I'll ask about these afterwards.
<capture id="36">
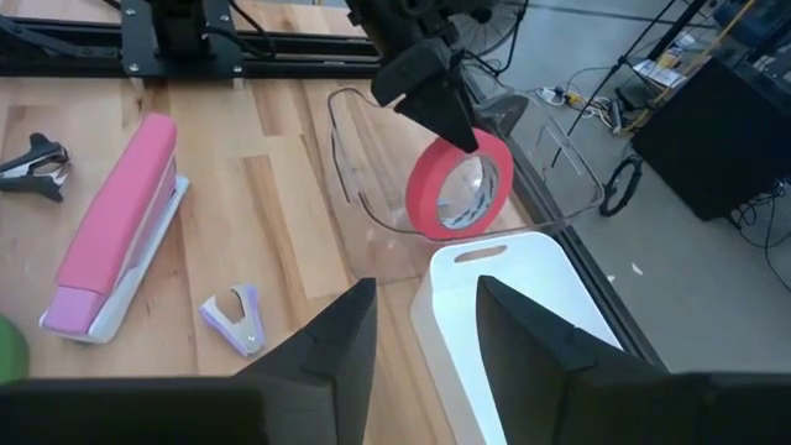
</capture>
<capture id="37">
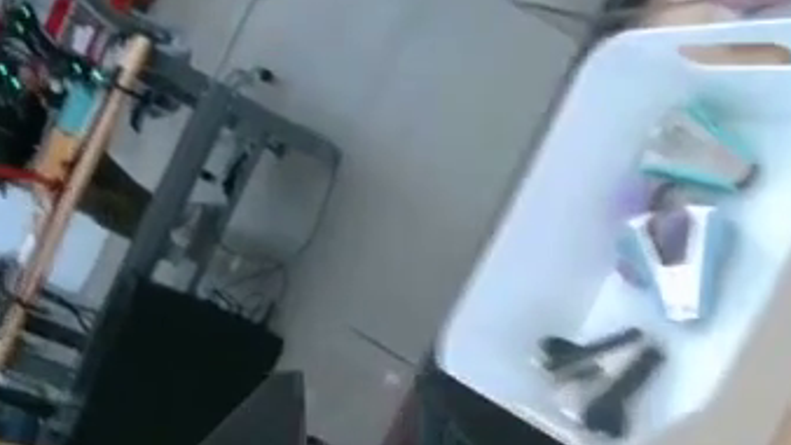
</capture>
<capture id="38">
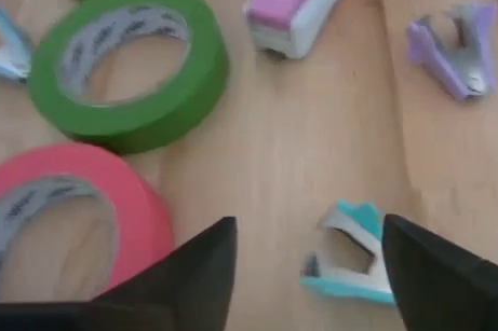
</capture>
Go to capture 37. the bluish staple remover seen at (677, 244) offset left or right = 0.181 m right.
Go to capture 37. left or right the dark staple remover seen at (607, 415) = Right.
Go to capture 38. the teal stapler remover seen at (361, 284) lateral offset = 0.025 m right.
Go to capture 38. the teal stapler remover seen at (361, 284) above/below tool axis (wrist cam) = 0.044 m down.
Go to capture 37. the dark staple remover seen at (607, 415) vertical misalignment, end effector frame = 0.134 m down.
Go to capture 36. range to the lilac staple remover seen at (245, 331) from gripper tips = 0.250 m.
